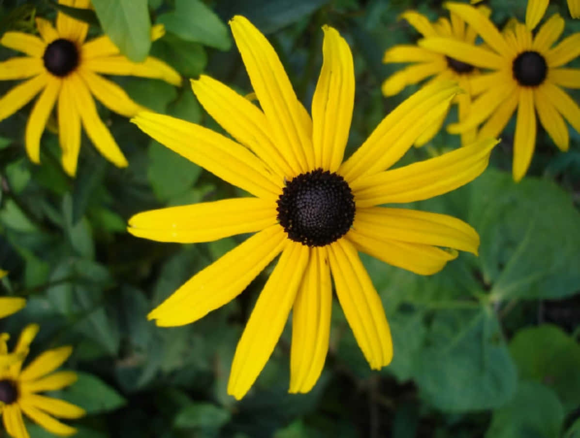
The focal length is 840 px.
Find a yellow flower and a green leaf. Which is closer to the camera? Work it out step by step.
Yellow flower: at (305, 207), depth ≈ 18.0 cm
Green leaf: at (465, 362), depth ≈ 29.0 cm
Comparison: 18.0 < 29.0
Answer: yellow flower
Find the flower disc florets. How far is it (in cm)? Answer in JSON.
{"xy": [316, 208], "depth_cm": 17.9}
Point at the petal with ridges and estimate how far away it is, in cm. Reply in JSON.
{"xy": [268, 319], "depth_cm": 18.3}
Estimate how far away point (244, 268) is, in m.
0.183
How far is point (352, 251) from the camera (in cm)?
18.8
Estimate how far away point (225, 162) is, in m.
0.180
